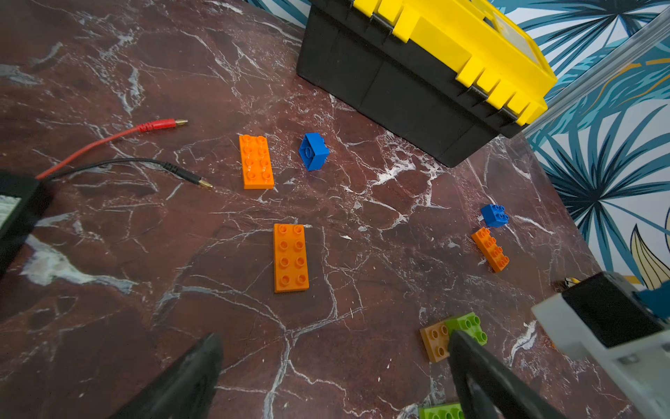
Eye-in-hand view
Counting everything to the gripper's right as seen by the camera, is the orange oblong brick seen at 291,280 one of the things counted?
no
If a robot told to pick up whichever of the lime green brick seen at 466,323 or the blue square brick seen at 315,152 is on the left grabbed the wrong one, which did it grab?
the lime green brick
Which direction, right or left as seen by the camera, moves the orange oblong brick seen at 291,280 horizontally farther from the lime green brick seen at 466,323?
left
